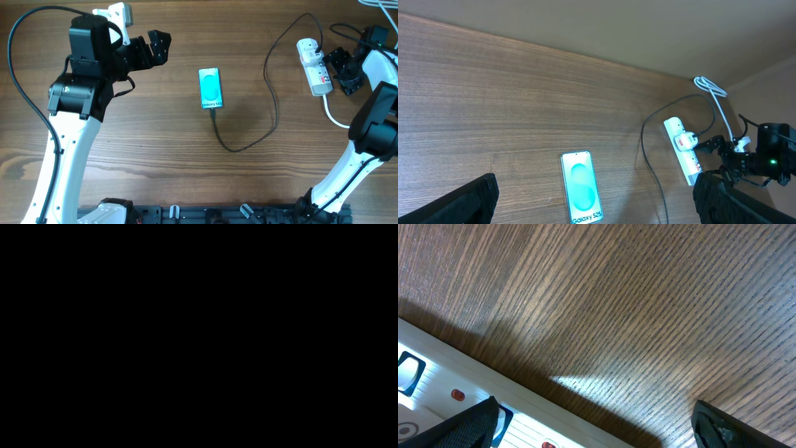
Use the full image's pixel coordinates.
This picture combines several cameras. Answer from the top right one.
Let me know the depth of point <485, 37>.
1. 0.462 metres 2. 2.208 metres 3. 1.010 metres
1.
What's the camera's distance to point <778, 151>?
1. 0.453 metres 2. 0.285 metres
1.
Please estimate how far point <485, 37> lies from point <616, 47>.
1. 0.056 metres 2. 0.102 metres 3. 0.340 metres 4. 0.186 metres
3.
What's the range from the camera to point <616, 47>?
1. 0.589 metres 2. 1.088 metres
1.
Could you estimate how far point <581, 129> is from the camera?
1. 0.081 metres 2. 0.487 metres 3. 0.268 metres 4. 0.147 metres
2.
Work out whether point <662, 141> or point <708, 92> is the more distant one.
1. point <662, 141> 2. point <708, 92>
2.
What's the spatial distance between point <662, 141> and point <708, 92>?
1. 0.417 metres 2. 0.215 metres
1.
